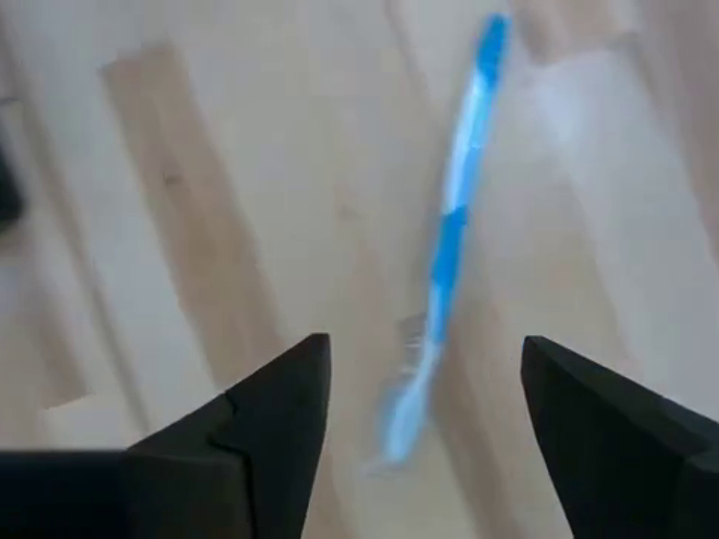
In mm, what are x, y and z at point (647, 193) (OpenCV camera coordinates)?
(118, -31, 193)

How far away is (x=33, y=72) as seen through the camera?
23.1cm

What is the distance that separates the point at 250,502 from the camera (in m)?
0.06

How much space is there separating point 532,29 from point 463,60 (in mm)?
30

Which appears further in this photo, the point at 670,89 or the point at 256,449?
the point at 670,89

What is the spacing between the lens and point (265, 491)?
0.07 meters

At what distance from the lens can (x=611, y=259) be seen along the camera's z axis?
197mm

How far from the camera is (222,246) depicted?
0.731ft

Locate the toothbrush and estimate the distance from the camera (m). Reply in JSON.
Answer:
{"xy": [448, 256], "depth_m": 0.204}

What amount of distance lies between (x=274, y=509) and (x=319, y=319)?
0.486 ft

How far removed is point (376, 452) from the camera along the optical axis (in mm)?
218

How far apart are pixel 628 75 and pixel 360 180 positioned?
117mm

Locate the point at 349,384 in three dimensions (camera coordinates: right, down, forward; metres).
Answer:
(-0.004, 0.051, 0.218)

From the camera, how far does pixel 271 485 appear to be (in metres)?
0.07

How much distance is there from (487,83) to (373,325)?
113 mm

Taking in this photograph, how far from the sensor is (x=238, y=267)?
0.22 meters

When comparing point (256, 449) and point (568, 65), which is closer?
point (256, 449)

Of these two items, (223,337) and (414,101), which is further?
(223,337)
